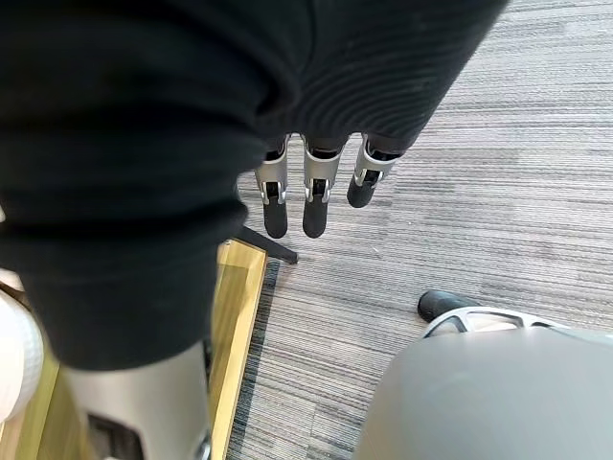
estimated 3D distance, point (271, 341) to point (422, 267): 337 mm
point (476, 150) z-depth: 531 mm
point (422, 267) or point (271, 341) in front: point (422, 267)
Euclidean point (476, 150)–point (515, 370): 535 mm
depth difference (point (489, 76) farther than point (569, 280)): 105 mm
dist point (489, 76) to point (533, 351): 621 mm
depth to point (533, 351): 116 mm
